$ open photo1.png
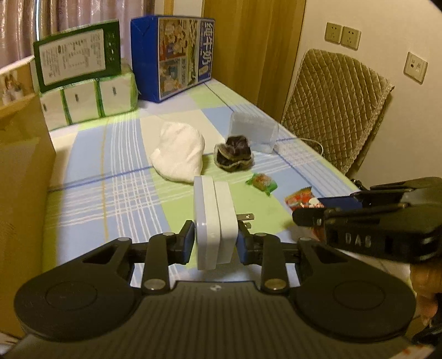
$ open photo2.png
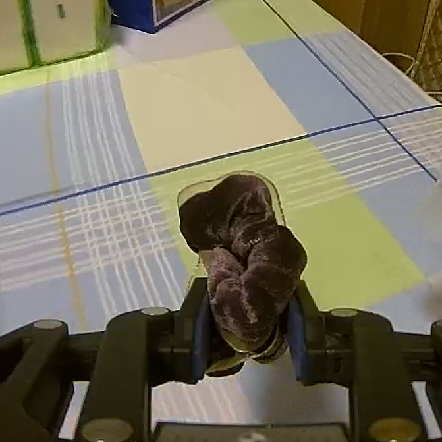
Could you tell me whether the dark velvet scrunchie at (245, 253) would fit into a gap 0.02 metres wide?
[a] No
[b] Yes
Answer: a
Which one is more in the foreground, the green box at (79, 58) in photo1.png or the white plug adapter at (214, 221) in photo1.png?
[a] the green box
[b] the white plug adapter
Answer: b
